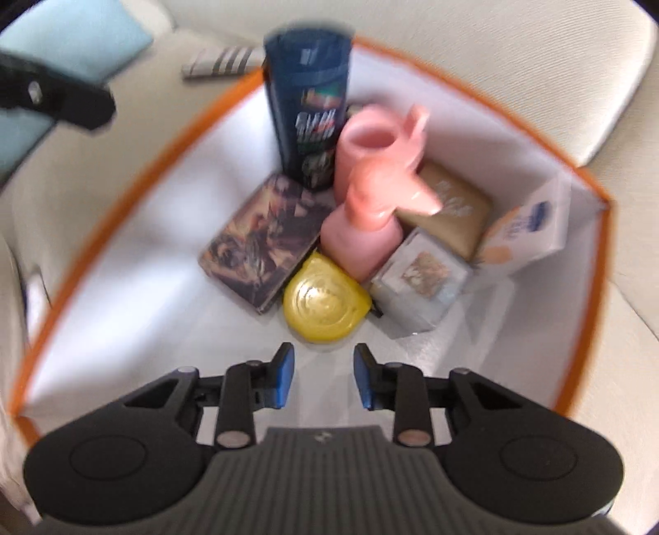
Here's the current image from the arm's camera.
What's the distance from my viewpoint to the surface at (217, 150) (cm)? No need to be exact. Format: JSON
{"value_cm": 16}
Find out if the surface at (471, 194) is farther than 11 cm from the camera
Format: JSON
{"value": true}
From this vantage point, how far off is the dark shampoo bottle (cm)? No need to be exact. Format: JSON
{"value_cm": 17}
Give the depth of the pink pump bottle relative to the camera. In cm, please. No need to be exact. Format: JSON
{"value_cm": 18}
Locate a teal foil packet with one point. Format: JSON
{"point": null}
